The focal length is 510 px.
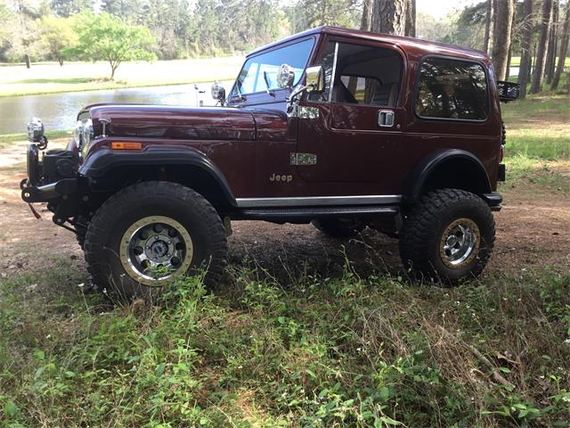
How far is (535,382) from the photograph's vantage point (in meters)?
2.80

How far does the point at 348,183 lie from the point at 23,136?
15373 mm

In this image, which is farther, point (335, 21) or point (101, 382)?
point (335, 21)

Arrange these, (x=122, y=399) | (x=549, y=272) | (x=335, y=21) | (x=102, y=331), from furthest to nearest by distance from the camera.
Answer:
(x=335, y=21) > (x=549, y=272) > (x=102, y=331) > (x=122, y=399)

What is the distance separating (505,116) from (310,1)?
920 cm

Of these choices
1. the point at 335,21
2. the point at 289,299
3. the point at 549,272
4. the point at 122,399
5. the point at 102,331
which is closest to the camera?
the point at 122,399

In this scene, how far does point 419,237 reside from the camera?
4391 millimetres

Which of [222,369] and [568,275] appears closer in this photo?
[222,369]

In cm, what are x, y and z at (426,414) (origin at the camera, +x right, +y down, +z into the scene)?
(71, 100, 254)

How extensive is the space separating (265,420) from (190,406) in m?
0.40

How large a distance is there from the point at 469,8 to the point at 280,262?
2560 centimetres

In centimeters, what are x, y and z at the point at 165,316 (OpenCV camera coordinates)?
(-80, 68, 337)

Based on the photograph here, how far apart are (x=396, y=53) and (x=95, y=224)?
2.87 metres

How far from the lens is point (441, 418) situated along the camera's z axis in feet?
8.23

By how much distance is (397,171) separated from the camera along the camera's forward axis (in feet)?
14.6

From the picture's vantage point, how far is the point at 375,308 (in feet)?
11.2

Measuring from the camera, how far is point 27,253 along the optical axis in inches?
210

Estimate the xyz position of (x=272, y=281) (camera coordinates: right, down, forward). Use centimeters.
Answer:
(-11, 59, 447)

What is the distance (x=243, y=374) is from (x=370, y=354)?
2.52 ft

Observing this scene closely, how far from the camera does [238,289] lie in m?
3.83

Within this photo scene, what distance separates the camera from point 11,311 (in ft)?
11.4

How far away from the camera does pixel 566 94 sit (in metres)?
26.1

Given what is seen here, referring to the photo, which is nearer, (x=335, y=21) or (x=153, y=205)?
(x=153, y=205)
